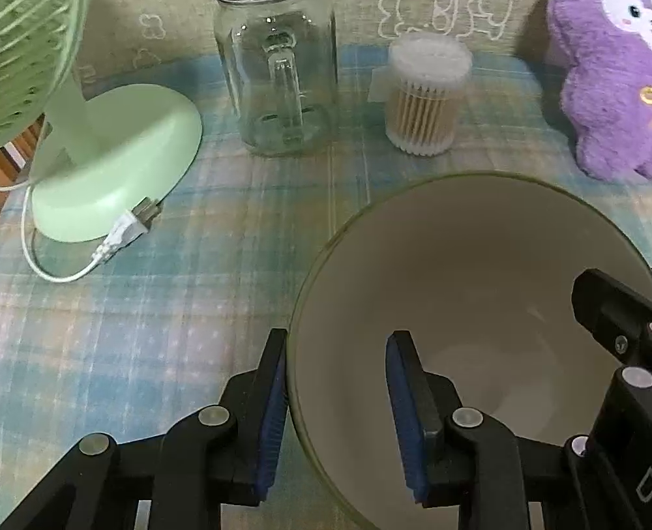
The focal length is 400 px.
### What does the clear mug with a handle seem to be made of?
It seems to be made of glass.

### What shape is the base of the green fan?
Round, like a disc

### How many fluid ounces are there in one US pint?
There are 16 US fluid ounces in one US pint.

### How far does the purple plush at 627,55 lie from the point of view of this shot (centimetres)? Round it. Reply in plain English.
Roughly 20 centimeters.

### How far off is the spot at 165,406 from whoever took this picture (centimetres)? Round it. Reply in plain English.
Estimated at 20 centimeters.

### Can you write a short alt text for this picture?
Black gripper fingers reach over the rim of a bowl on a plaid cloth, with a fan, a mug and a plush toy nearby.

